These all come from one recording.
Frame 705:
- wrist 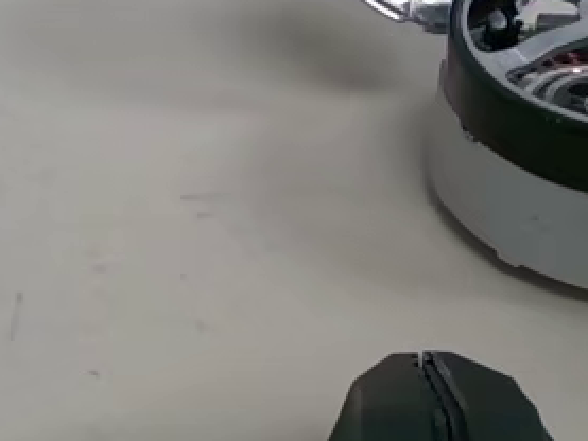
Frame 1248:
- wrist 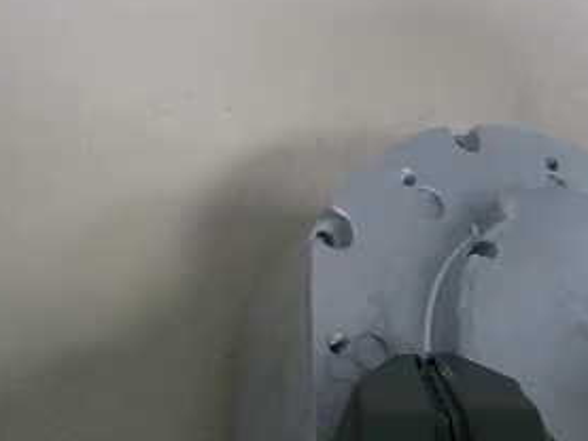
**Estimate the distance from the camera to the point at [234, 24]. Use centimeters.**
~15.8 cm.

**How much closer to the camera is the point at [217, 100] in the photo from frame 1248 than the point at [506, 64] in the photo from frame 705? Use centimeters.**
3.1 cm.

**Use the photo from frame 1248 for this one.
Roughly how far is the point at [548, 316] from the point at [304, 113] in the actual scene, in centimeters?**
~6.3 cm.

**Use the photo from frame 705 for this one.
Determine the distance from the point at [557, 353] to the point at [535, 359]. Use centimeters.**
~0.5 cm.

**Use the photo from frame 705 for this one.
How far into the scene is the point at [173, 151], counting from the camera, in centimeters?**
~21.7 cm.

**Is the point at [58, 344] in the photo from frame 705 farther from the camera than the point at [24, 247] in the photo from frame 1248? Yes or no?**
Yes.

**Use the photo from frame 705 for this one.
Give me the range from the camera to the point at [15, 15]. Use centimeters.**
~27.2 cm.

